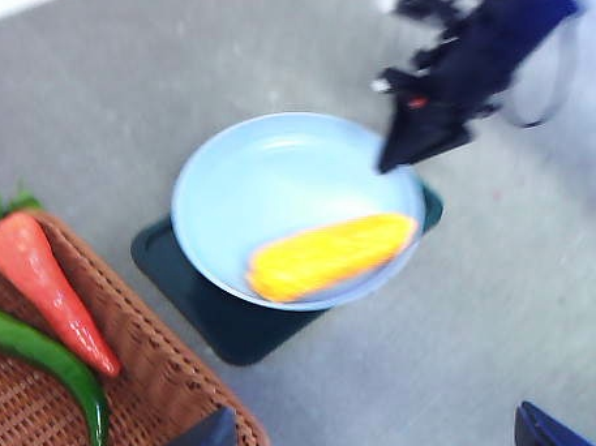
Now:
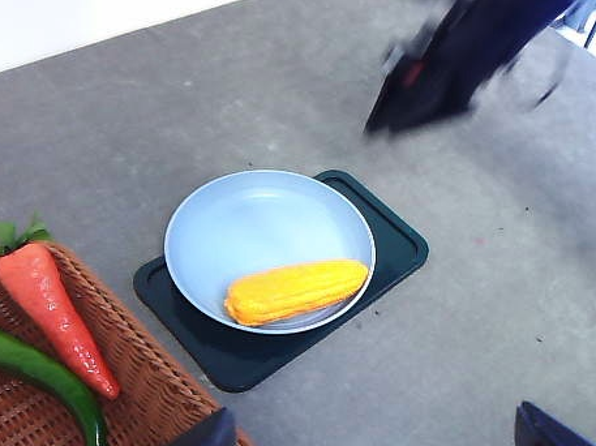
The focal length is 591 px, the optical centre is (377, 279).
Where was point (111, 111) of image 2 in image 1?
[100, 62]
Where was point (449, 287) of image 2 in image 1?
[465, 247]
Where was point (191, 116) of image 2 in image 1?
[185, 66]
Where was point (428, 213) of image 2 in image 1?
[442, 166]
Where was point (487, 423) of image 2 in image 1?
[506, 392]
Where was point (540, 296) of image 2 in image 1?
[563, 254]
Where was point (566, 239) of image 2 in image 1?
[591, 191]
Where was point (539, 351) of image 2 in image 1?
[561, 314]
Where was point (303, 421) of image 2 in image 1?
[313, 395]
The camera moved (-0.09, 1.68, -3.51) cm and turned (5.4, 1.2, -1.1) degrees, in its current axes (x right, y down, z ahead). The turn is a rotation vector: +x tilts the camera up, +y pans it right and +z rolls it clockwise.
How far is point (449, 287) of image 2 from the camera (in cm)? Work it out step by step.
Match in image 1: (465, 247)
Lens distortion: small
Corrected for the turn = (465, 247) rotated by (-5.4, -1.2, 1.1) degrees = (452, 304)
Parallax in y = 304 - 287 = 17 px
Pixels from centre = 304 - 279 = 25 px
Depth = (focal length * move down - pixels from centre * move ahead) / parallax = (591 * 1.68 - 25 * (-3.51)) / 17 = (992.88 - (-87.75)) / 17 = 1080.63 / 17 = 63.6 cm
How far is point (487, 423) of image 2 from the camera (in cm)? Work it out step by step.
Match in image 1: (506, 392)
Lens distortion: small
Corrected for the turn = (506, 392) rotated by (-5.4, -1.2, 1.1) degrees = (493, 453)
Parallax in y = 453 - 423 = 30 px
Pixels from centre = 453 - 279 = 174 px
Depth = (focal length * move down - pixels from centre * move ahead) / parallax = (591 * 1.68 - 174 * (-3.51)) / 30 = (992.88 - (-610.74)) / 30 = 1603.62 / 30 = 53.5 cm
